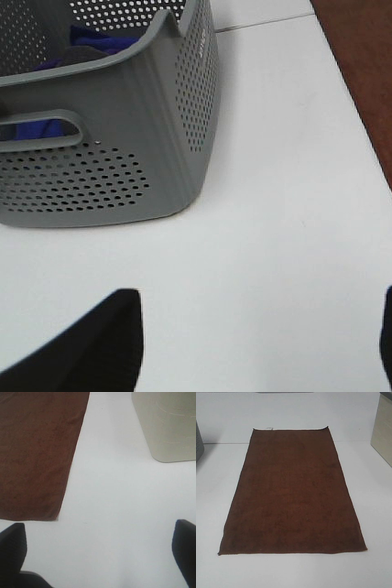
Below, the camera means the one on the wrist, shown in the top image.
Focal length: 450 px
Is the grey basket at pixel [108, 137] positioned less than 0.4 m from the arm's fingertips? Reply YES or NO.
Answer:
YES
